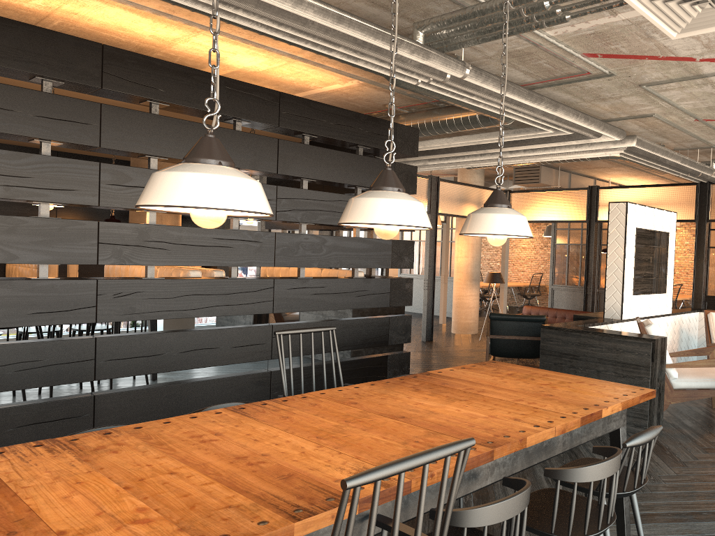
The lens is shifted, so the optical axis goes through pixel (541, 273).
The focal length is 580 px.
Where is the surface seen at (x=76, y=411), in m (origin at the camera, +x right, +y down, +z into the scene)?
(-3.03, 0.90, 3.78)

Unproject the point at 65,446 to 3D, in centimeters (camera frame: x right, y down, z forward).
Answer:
(-153, 56, 188)

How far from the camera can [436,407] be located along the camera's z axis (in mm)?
2528

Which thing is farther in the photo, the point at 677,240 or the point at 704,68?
the point at 677,240

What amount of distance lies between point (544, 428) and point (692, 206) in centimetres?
732

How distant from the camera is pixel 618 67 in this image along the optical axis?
4.91 m

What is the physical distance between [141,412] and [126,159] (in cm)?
641

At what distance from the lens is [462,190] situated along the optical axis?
402 inches

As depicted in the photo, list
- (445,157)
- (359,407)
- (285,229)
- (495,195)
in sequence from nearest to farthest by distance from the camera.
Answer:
(359,407) < (495,195) < (285,229) < (445,157)

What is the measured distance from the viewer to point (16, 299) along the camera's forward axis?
139 inches

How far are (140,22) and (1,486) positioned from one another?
4036 millimetres

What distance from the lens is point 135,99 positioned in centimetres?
407

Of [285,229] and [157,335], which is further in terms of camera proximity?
[285,229]

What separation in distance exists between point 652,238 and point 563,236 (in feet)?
16.3

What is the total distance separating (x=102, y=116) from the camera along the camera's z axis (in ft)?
12.5

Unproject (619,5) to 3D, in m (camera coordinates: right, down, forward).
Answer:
(0.43, -1.50, 3.25)

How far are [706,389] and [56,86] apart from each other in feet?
17.8

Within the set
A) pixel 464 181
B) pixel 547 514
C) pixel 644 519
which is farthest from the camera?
pixel 464 181

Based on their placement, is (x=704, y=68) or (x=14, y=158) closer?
(x=14, y=158)

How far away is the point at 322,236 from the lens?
5167 millimetres

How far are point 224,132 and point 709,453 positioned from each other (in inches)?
176

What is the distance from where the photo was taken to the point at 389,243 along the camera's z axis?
5.77 meters

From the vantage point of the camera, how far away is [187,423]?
2162 millimetres
